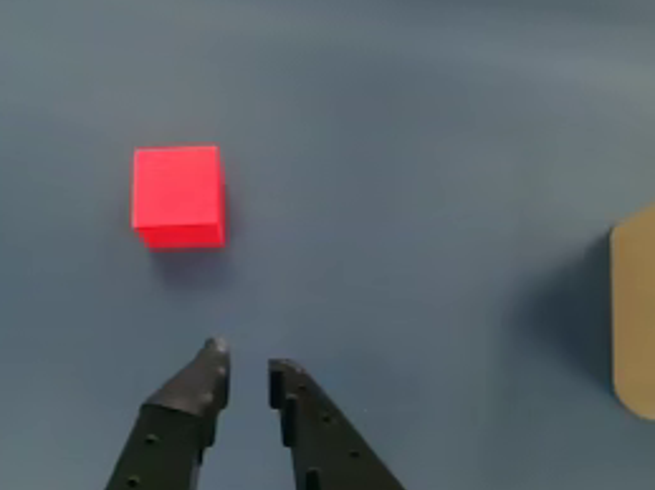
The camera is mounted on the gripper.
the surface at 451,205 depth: 10.3 inches.
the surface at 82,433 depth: 9.0 inches.
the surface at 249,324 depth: 9.6 inches.
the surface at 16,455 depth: 8.8 inches.
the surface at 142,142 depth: 10.3 inches.
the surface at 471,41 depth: 11.2 inches.
